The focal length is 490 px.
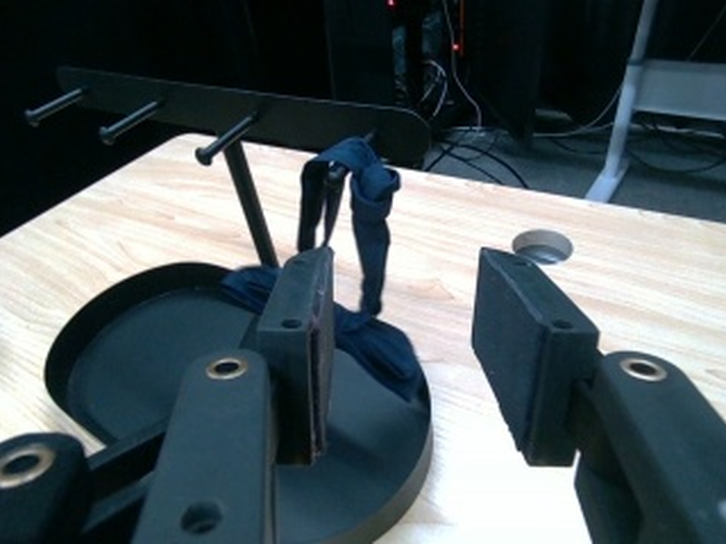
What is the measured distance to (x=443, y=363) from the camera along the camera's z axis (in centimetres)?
33.9

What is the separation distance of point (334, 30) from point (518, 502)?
1.262 meters

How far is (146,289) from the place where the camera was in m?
0.422

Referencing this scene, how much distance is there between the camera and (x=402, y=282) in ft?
1.335

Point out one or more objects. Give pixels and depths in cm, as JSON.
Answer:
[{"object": "tray", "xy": [114, 341], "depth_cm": 39.7}, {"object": "cloth", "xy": [373, 191], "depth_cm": 19.6}, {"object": "rack", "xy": [228, 107], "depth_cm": 25.0}]

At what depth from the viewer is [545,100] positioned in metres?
1.875

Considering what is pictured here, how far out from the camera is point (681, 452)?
0.176 ft

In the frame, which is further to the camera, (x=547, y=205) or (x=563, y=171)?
(x=563, y=171)

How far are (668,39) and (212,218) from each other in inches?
62.29

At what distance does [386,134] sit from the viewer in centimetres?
21.6

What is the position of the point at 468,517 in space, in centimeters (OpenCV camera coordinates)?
(5.6, 13.0, 25.9)

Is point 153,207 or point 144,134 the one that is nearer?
point 153,207

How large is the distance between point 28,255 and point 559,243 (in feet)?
1.752

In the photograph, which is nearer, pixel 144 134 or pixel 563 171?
pixel 144 134

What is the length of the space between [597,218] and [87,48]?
3.750 ft

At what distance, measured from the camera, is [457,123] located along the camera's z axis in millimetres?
1883

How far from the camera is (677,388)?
64mm

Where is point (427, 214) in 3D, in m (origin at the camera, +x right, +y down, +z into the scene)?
(0.063, -0.056, 0.479)
